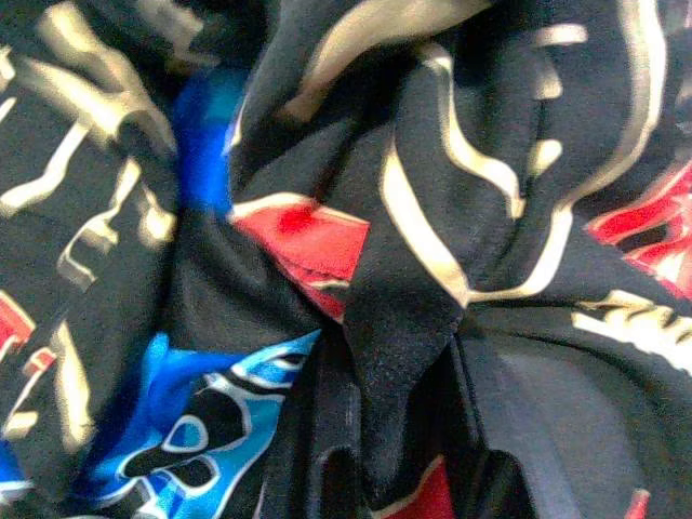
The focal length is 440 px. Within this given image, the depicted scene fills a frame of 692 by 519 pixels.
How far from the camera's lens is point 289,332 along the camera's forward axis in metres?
0.09

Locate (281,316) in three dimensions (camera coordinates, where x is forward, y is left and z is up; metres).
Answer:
(0.086, 0.012, -0.012)

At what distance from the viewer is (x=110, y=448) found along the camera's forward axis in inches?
3.61

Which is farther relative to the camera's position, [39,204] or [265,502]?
[39,204]

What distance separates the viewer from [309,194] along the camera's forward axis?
0.08 m

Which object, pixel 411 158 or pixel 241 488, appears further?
pixel 241 488

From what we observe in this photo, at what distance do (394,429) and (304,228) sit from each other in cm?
3.9

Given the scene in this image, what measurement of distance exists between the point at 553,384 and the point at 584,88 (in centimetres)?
5.9

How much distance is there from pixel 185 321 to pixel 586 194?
0.288 feet

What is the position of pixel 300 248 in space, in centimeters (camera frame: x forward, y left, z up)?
(8.0, 0.8, 0.1)

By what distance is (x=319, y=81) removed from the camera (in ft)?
0.23

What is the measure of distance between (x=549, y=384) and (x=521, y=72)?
0.06 meters

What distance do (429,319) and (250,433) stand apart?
0.165ft

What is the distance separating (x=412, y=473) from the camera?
0.09 metres

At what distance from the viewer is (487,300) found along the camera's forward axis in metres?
0.10

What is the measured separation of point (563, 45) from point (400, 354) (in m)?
0.06

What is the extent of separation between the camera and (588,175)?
0.09m

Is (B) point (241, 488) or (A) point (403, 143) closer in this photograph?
(A) point (403, 143)

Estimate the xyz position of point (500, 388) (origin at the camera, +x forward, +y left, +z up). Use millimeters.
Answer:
(72, -25, -22)

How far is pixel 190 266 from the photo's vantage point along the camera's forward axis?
0.293 ft

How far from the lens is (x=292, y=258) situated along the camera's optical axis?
0.08 meters
